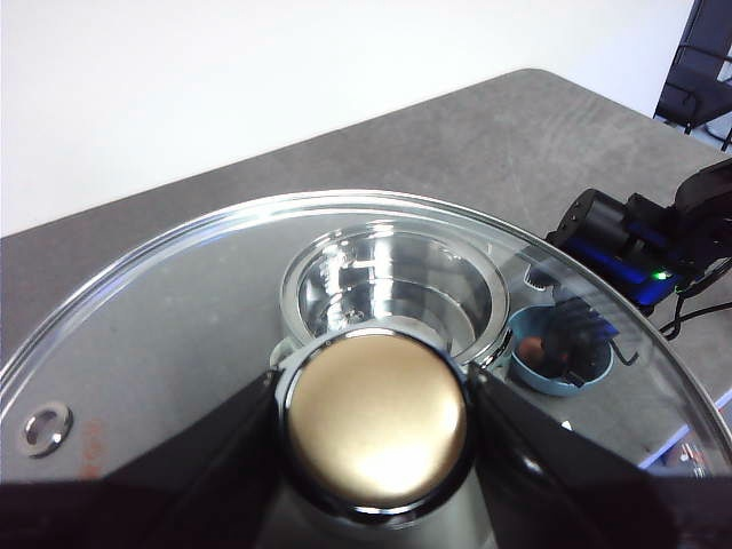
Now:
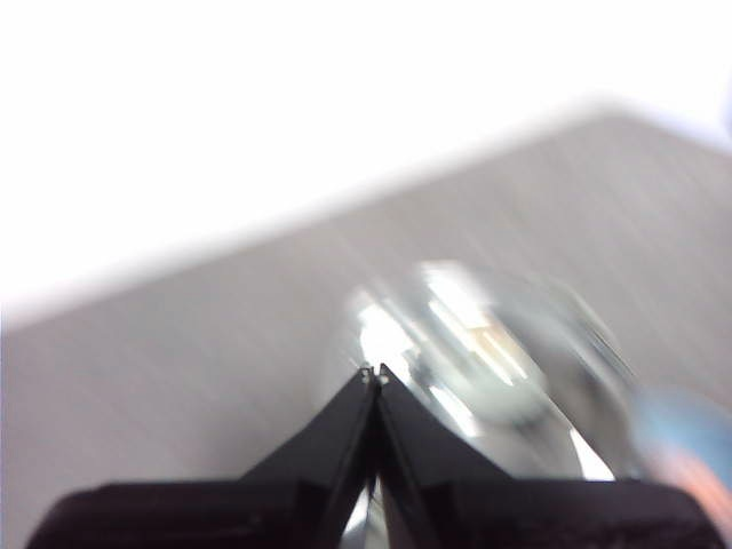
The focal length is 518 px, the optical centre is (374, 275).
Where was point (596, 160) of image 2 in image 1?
[507, 89]
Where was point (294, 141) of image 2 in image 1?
[227, 63]
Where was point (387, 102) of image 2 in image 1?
[315, 27]
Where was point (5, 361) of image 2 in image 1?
out of view
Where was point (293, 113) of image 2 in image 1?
[225, 36]
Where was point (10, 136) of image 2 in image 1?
out of view
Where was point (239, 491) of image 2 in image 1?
on the gripper
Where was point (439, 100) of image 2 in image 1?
[365, 27]
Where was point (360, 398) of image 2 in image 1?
on the gripper
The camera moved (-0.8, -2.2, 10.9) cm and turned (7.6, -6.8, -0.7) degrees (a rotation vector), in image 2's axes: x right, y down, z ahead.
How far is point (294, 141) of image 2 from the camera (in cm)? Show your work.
In image 1: (227, 63)
Lens distortion: small
With the camera's turn undone = (227, 63) rotated by (-7.6, 6.8, 0.7) degrees = (298, 142)
Shift in x = 298 - 294 = 4 px, too small to triangulate
Depth: about 80.5 cm
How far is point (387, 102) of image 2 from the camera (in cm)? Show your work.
In image 1: (315, 27)
Lens distortion: small
With the camera's turn undone = (315, 27) rotated by (-7.6, 6.8, 0.7) degrees = (381, 108)
Shift in x = 381 - 387 = -6 px, too small to triangulate
Depth: about 84.8 cm
